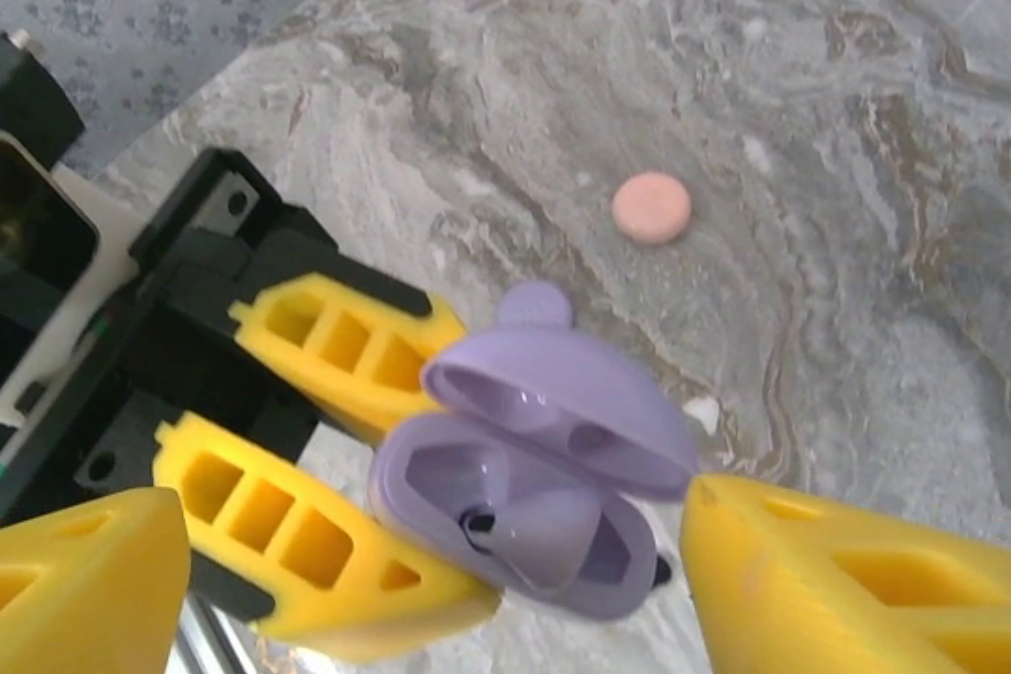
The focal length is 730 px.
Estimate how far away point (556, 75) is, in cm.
57.1
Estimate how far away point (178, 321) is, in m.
0.155
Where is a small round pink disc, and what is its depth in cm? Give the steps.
Pixel: (650, 208)
Edge pixels: (613, 208), (689, 208)
Apparent size = 689 - 613 = 76 px
Physical size ~ 4.7 cm
Depth = focal length * physical size / apparent size = 730 * 4.7 / 76 = 45.1 cm
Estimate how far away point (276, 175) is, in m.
0.613
